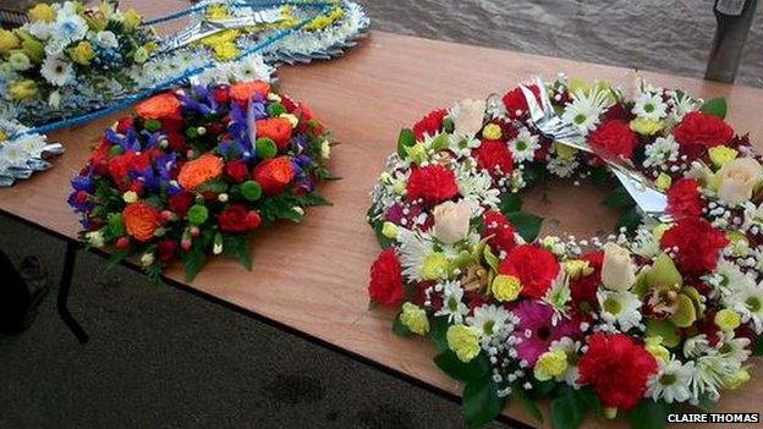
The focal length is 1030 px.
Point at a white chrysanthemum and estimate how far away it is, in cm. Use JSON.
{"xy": [586, 110], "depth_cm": 125.7}
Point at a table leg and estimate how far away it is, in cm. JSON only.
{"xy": [65, 293], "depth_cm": 155.8}
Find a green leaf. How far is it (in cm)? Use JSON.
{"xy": [464, 367], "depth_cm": 103.9}
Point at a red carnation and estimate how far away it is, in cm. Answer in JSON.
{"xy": [616, 369], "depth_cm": 98.5}
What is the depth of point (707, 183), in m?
1.16
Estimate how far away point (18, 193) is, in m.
1.37
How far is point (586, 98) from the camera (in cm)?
127.3
